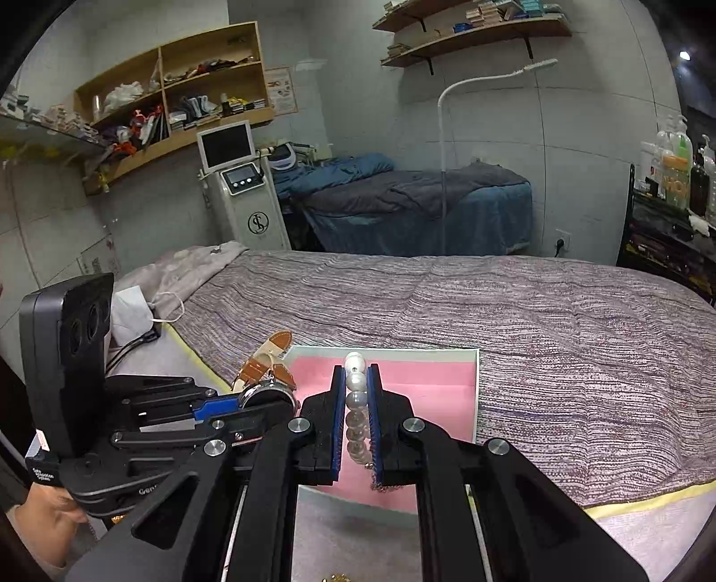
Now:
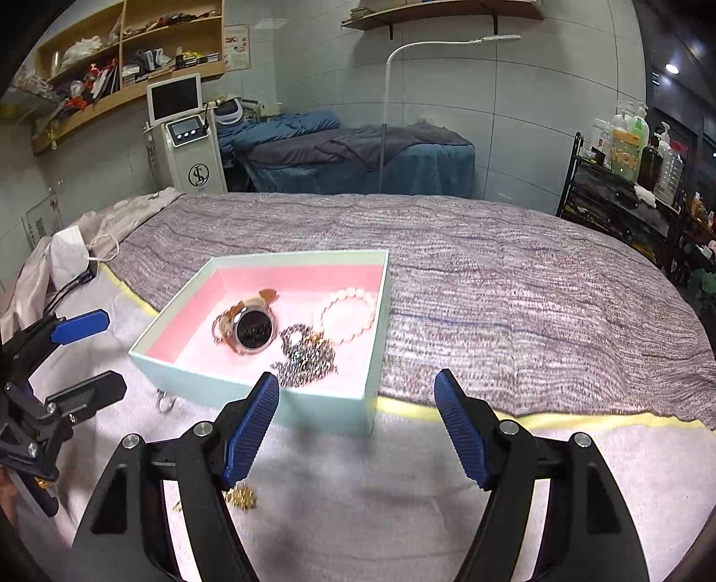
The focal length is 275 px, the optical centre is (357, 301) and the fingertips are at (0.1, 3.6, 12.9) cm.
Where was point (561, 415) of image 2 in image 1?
[620, 504]
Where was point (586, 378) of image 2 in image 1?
[646, 464]
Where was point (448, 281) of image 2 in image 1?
[530, 368]
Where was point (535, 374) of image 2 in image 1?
[604, 464]
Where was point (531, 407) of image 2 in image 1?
[597, 498]
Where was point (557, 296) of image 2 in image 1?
[628, 373]
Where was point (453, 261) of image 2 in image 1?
[534, 344]
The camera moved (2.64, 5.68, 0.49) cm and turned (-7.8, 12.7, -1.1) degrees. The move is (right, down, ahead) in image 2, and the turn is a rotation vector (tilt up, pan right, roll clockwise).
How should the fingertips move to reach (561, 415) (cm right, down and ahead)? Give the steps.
Match in image 1: (620, 504)
Lens distortion: too large to triangulate
Depth ≈ 13.1 cm
Right of the camera ≈ 13.3 cm
Down from the camera ≈ 7.4 cm
From the fingertips = (right, down, depth) − fingertips = (13.3, 7.4, 13.1) − (0.1, 3.6, 12.9) = (13.2, 3.8, 0.2) cm
Between the fingers? no
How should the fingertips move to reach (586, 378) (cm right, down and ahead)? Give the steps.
Match in image 1: (646, 464)
Lens distortion: too large to triangulate
Depth ≈ 15.0 cm
Right of the camera ≈ 17.5 cm
Down from the camera ≈ 5.9 cm
From the fingertips = (right, down, depth) − fingertips = (17.5, 5.9, 15.0) − (0.1, 3.6, 12.9) = (17.4, 2.3, 2.1) cm
Between the fingers? no
